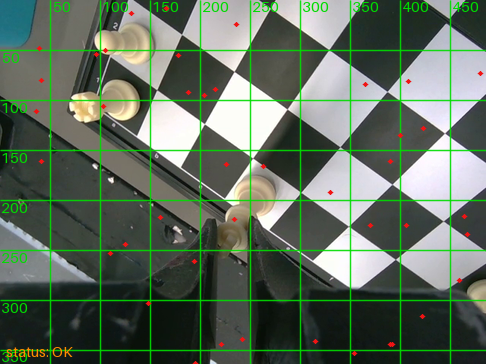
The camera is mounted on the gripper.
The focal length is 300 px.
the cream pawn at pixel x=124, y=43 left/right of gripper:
left
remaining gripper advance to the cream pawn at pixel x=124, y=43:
0.073 meters
